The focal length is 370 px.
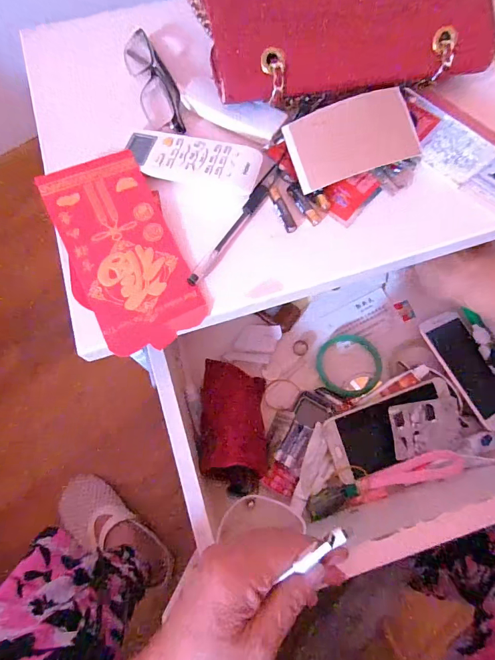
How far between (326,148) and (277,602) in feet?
1.136

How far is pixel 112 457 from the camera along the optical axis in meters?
0.691

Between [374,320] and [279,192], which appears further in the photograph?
[374,320]

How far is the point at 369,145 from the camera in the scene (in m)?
0.335

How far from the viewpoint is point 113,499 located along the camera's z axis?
0.666 meters

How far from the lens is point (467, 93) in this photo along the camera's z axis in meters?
0.388

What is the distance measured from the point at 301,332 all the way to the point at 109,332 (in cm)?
24.2

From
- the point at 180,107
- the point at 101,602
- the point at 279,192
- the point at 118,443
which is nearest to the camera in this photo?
the point at 279,192

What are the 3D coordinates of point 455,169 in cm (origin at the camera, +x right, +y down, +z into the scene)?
(18.9, -14.5, 33.8)

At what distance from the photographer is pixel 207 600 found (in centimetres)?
21.3

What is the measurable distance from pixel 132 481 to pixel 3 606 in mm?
325

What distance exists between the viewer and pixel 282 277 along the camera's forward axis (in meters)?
0.320

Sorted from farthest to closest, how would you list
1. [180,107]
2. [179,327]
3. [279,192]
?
[180,107], [279,192], [179,327]

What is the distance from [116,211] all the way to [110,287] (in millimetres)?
68

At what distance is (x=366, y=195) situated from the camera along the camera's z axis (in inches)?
13.37

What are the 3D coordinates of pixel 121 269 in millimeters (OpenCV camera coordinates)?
(-105, -50, 311)

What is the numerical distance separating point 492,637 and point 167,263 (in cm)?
46.3

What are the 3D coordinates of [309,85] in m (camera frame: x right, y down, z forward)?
(0.062, -0.245, 0.375)

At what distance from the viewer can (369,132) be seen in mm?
335

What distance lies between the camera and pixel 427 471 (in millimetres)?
387

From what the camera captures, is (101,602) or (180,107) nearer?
(180,107)

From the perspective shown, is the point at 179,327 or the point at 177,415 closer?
the point at 179,327

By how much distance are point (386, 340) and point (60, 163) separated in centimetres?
40.3
